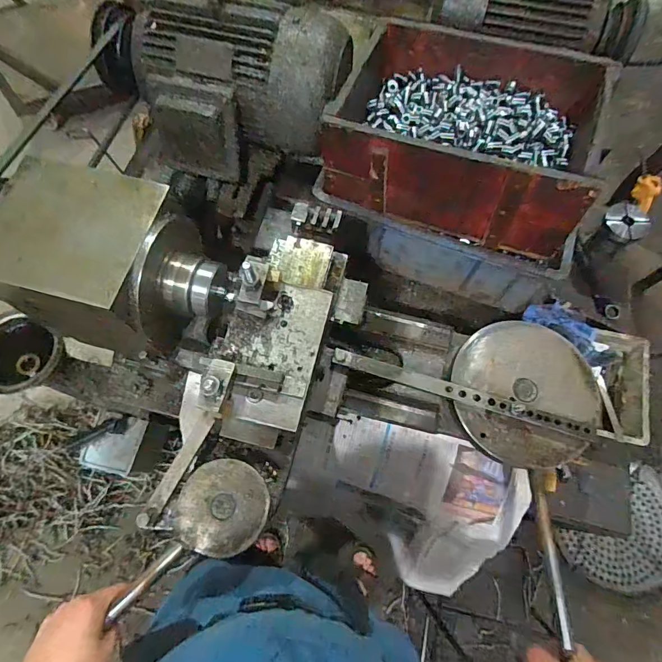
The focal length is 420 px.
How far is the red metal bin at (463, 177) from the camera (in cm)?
61.4
